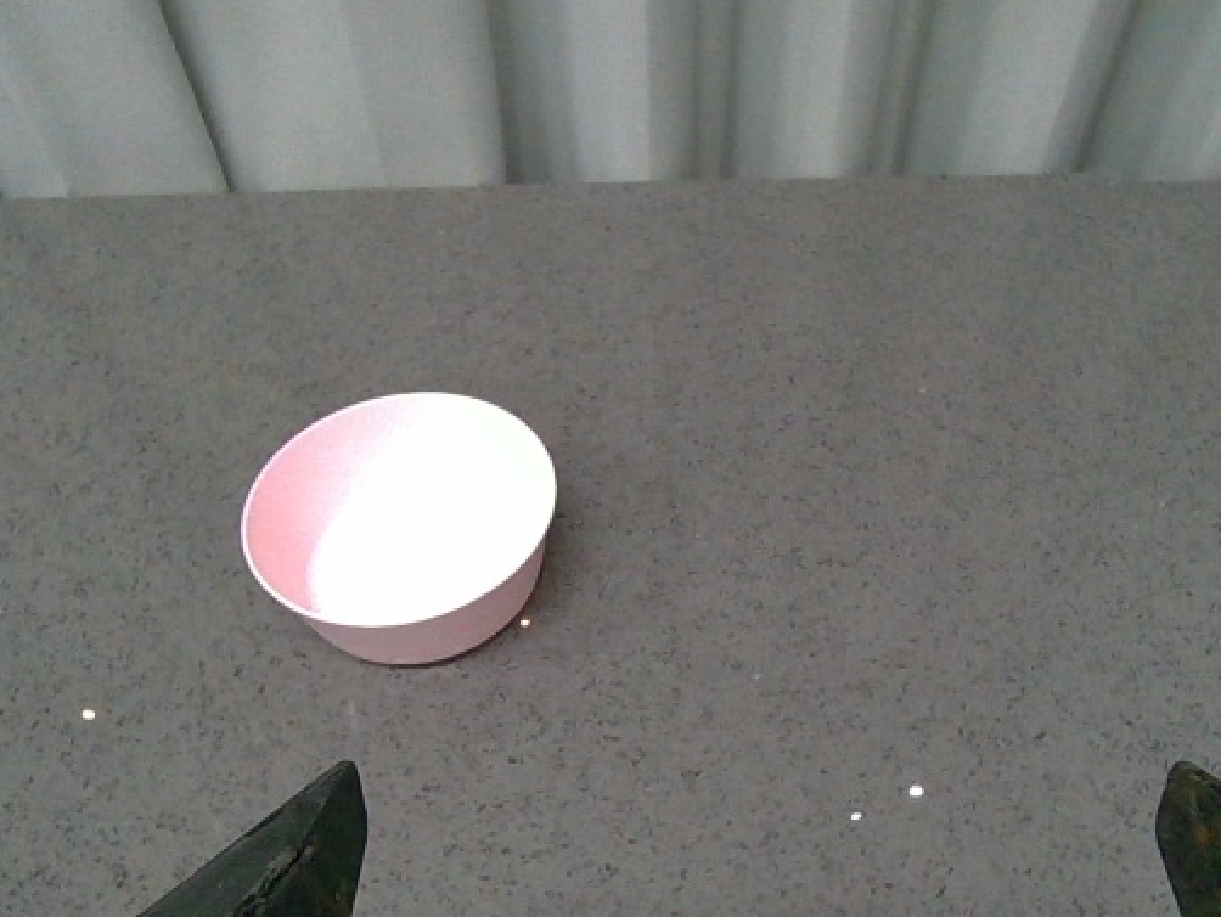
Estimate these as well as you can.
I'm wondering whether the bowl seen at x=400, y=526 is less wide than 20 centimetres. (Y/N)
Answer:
Y.
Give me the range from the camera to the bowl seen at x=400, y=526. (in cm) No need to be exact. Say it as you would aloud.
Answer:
Forty-three centimetres.
